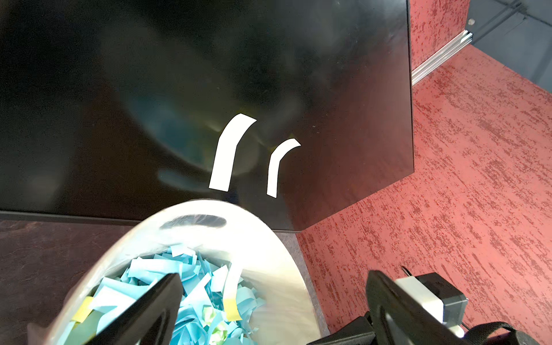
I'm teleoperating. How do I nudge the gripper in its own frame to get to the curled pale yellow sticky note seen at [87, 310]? left: 180 millimeters; down: 109 millimeters; forward: 47 millimeters
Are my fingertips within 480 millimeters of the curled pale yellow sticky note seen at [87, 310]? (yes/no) yes
